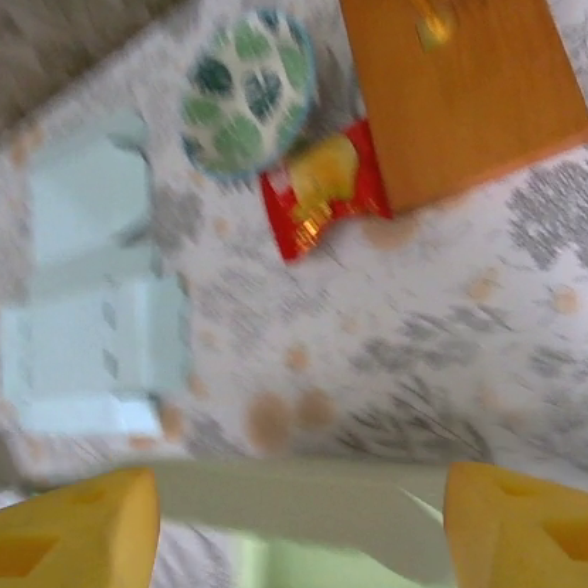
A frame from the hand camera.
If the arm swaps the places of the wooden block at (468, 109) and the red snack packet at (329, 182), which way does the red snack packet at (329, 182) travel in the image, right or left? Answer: right
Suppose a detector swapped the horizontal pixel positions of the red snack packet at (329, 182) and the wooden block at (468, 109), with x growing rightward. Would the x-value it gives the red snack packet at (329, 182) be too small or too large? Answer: too large
